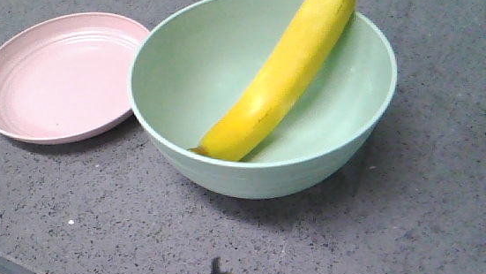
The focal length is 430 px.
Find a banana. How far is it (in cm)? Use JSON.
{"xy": [308, 40], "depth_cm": 34.3}
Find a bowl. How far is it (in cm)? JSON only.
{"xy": [197, 62], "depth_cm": 40.2}
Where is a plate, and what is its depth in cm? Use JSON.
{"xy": [51, 87], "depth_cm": 47.9}
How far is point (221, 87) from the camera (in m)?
0.419
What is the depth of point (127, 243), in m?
0.359
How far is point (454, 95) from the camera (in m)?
0.415
